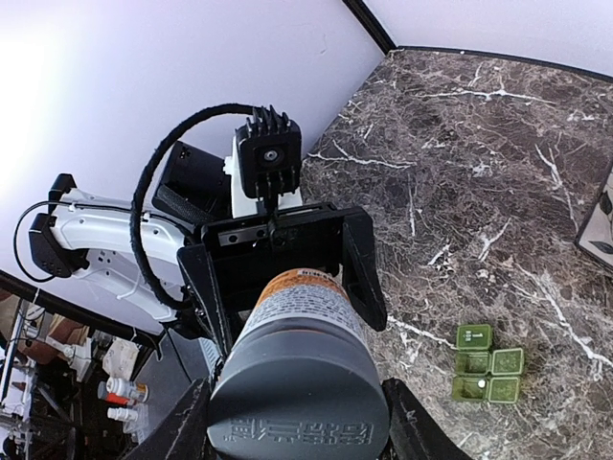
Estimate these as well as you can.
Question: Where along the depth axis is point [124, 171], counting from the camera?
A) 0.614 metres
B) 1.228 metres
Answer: A)

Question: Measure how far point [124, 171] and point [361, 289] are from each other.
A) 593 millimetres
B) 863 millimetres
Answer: A)

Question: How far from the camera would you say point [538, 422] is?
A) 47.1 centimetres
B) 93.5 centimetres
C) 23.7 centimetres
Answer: C)

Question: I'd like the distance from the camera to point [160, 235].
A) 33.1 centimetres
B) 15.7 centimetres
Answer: A)

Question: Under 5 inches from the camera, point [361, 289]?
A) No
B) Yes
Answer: A)

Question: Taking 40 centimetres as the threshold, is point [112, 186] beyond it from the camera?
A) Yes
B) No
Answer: A)

